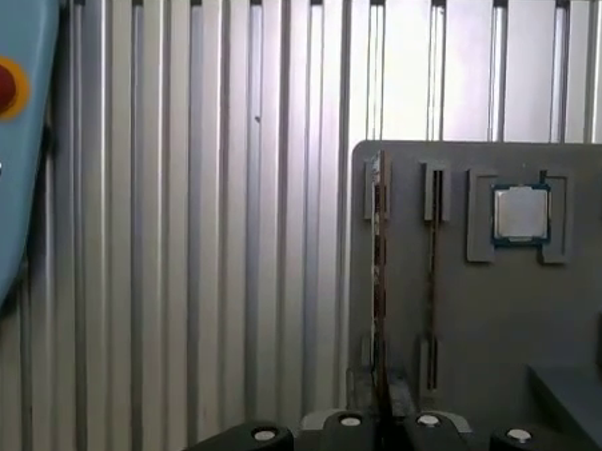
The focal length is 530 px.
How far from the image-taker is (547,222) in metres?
0.313

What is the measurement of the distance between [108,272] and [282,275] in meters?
0.120

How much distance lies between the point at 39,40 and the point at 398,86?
8.64 inches

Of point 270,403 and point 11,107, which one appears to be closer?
point 11,107

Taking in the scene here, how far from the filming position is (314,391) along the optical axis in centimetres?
35.5

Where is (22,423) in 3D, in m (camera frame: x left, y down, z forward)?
(0.195, 0.139, 0.384)

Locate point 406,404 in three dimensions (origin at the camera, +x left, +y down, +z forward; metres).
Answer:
(-0.026, 0.045, 0.130)

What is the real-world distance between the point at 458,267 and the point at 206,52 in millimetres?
216

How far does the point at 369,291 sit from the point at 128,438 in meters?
0.196

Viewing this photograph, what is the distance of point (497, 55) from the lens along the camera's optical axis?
32.7 centimetres

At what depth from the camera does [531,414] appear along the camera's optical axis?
332 mm

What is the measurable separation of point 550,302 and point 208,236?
22.6cm

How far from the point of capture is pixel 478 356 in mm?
334

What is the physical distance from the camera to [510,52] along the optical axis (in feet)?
1.065

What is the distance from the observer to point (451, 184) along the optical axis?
32.6cm

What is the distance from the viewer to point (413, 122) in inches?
13.19

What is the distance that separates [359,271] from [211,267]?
0.099m

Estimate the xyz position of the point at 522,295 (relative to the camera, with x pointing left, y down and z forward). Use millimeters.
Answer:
(-142, 45, 328)

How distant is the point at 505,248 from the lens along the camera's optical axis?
32.7 cm

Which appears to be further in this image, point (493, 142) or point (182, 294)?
point (182, 294)
